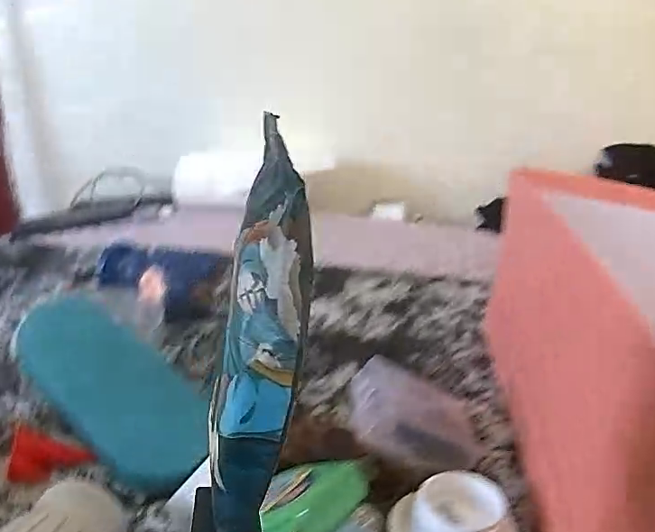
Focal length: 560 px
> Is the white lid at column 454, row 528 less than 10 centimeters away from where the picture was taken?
nope
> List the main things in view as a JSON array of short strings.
["upright packet", "teal case", "coral box-like object", "clear container", "bright green item", "red item", "dark blue item", "white round-topped item", "speckled surface"]
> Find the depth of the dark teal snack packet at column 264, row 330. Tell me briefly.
Roughly 8.8 centimeters from the viewpoint.
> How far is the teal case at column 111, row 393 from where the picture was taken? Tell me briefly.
Its depth is about 28.7 centimeters.
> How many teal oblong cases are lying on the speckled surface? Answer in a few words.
Just one
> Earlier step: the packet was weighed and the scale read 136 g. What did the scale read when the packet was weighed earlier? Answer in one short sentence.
The scale read 136 g.
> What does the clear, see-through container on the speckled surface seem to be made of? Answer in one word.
Plastic
